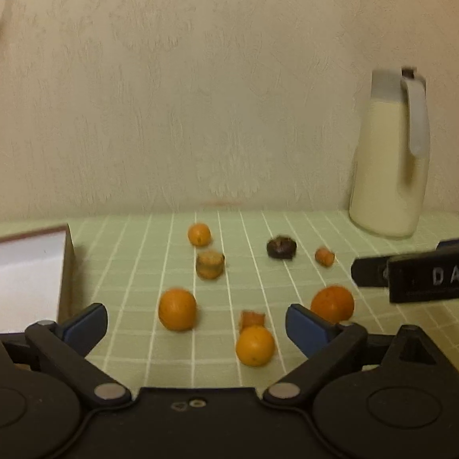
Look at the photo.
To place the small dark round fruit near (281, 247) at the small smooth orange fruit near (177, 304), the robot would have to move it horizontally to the left in the image.
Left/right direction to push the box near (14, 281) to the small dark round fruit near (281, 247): right.
